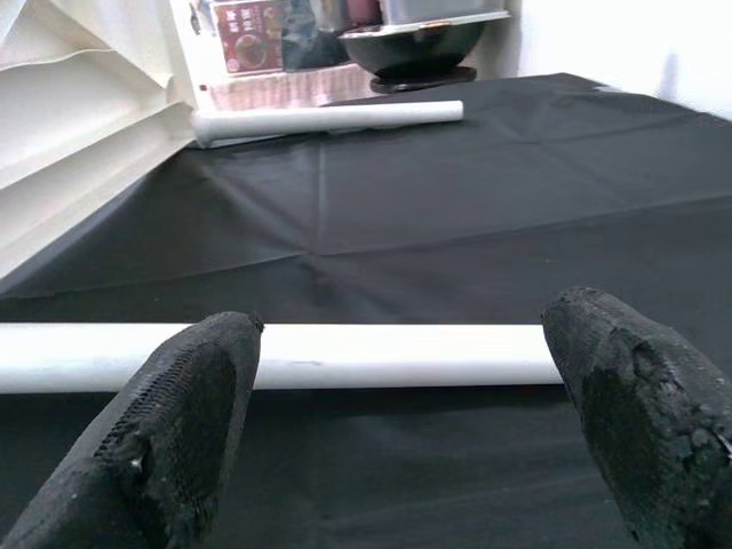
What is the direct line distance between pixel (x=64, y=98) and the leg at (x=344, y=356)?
It comes to 0.338 meters.
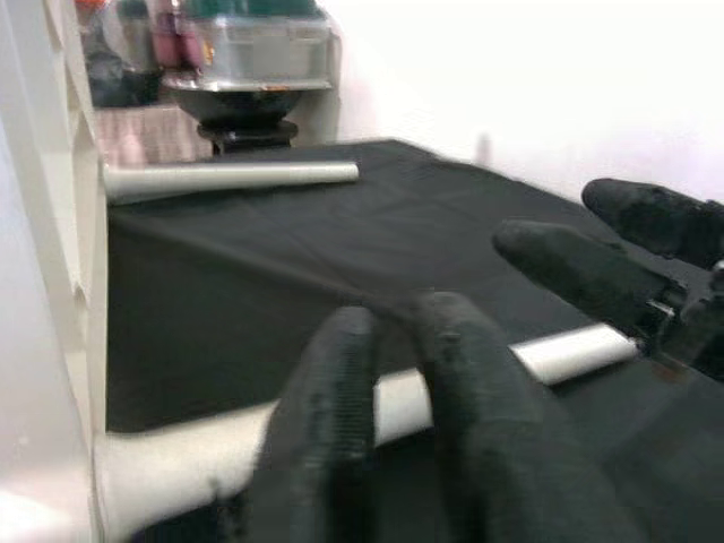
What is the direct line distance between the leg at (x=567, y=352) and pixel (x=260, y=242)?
It comes to 0.324 meters.
